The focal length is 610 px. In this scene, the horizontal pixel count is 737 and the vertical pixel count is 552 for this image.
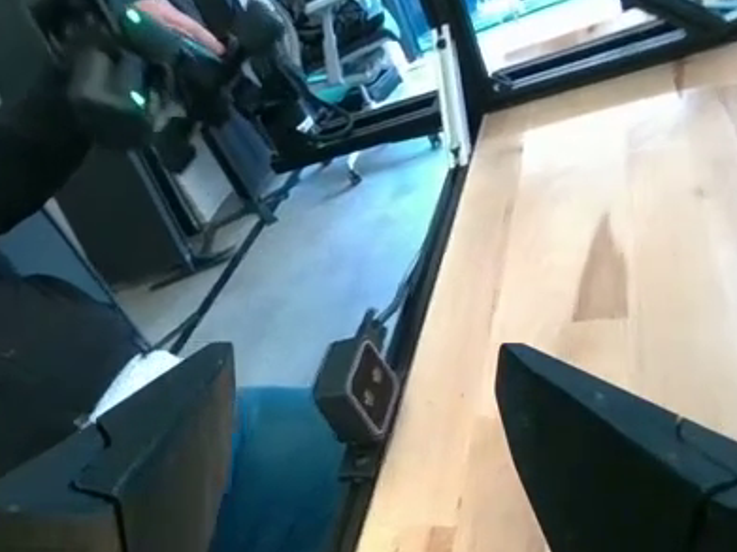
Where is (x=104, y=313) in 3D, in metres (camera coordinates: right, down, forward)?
(-0.294, 0.042, 0.655)

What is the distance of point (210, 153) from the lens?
312.2 cm

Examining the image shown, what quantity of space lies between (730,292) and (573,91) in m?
0.35

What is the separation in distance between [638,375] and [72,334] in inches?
19.95

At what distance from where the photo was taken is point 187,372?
0.293ft

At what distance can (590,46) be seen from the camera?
668 millimetres

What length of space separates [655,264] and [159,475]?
1.277 feet

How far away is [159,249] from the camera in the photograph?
2.92 meters

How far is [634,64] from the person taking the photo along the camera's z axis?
2.035 feet

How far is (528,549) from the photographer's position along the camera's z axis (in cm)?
28.6

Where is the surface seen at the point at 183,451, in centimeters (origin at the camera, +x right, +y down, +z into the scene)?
(-2.3, 2.2, 7.4)

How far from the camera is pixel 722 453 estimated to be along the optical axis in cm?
7.0

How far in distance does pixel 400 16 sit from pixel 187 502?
3.37m

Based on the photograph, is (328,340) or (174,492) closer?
(174,492)

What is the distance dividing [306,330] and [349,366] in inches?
68.29

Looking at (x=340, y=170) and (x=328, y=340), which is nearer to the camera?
(x=328, y=340)

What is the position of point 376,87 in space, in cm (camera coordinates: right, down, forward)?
(3.0, -92.2, 296.8)

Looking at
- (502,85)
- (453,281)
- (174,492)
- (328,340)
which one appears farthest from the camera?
(328,340)

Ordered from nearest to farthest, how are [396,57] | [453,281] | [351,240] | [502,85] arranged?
[453,281] → [502,85] → [351,240] → [396,57]

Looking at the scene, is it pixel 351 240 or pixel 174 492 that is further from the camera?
pixel 351 240

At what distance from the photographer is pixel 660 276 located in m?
0.39

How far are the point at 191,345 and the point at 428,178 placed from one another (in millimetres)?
1189

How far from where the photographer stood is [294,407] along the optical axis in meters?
0.68
